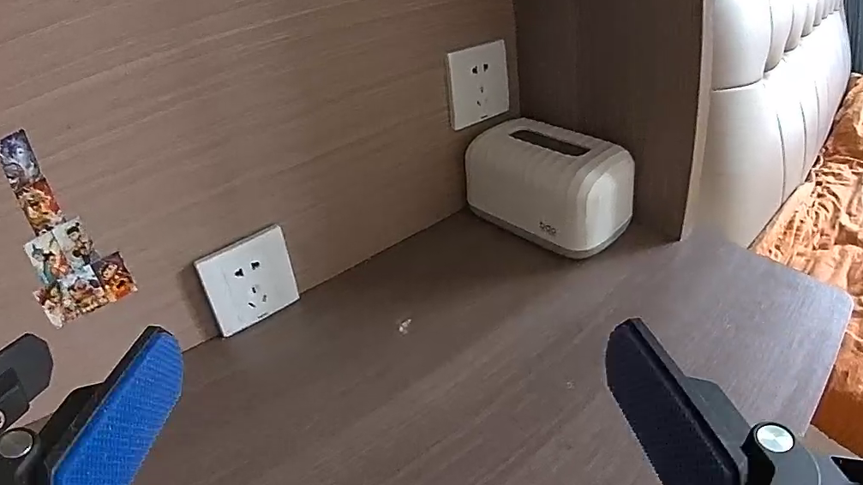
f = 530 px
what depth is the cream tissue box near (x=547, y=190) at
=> 49.1cm
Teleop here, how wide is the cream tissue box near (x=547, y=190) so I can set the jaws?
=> 12.4cm
